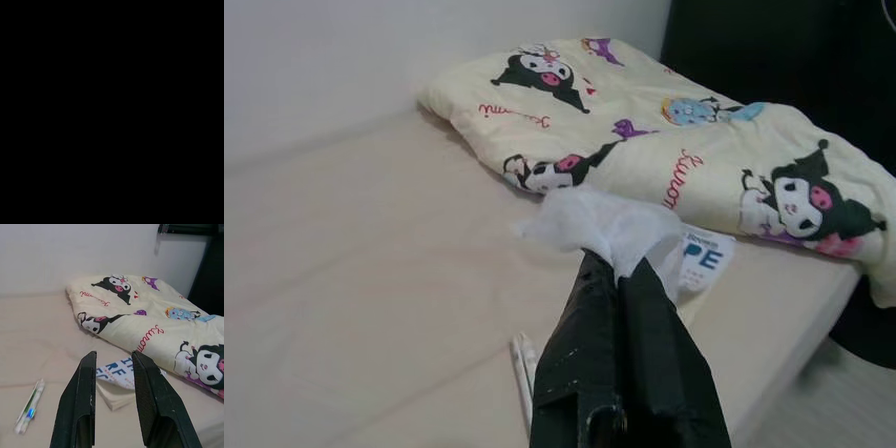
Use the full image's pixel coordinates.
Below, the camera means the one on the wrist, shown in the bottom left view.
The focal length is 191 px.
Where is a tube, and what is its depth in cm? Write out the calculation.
Pixel: (29, 405)
Opposite edges: (17, 433), (44, 382)
Span in pixels = √((44 − 17)² + (433 − 382)²) = 58 px
Actual span ≈ 14.6 cm
Distance = focal length × actual span / span in pixels = 191 × 14.6 / 58 = 48.1 cm
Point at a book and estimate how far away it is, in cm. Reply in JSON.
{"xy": [126, 375], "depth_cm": 57.4}
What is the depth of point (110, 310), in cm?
83.5
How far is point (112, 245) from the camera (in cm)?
100.0
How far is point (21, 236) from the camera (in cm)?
84.8
